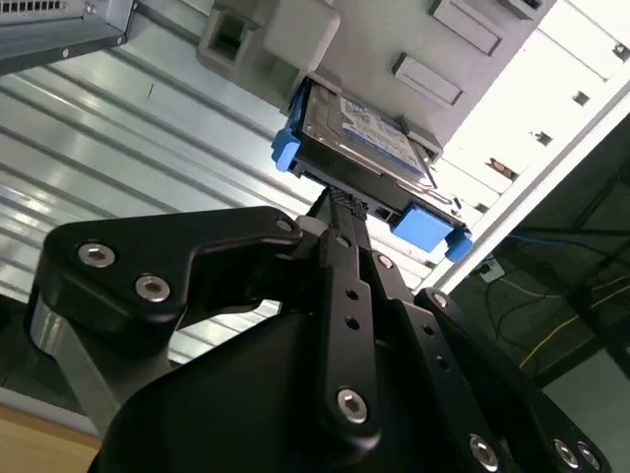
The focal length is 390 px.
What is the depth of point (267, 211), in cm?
11.5
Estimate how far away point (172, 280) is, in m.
0.075
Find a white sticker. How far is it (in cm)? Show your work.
Position in the image: (368, 127)
Endpoints: (342, 111), (417, 159)
Size in pixels = √((417 - 342)² + (159 - 111)²) = 89 px
Real size ≈ 5.9 cm
Distance = focal length × real size / size in pixels = 390 × 5.9 / 89 = 25.9 cm
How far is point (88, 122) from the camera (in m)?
0.350
